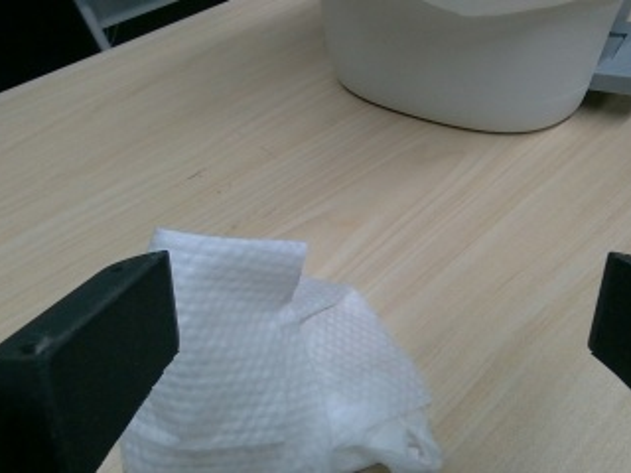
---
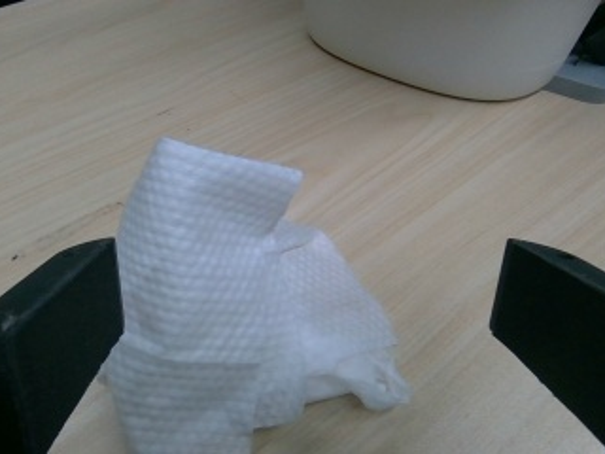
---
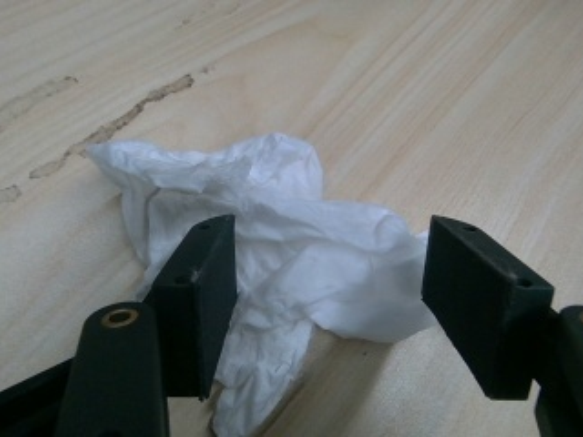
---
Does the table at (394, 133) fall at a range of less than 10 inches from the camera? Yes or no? yes
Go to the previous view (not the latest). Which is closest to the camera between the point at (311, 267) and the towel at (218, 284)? towel at (218, 284)
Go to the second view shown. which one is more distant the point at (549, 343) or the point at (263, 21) point at (263, 21)
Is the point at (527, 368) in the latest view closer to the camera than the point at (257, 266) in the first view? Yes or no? yes
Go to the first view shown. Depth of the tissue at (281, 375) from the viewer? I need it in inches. 5.5
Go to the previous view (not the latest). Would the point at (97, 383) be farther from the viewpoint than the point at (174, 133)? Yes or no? no
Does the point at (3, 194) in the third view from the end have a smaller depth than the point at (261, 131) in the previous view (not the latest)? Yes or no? no
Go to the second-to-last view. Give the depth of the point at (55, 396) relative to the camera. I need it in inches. 2.5
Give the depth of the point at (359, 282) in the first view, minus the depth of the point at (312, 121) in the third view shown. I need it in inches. 2.1
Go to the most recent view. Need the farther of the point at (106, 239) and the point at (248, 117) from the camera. point at (248, 117)
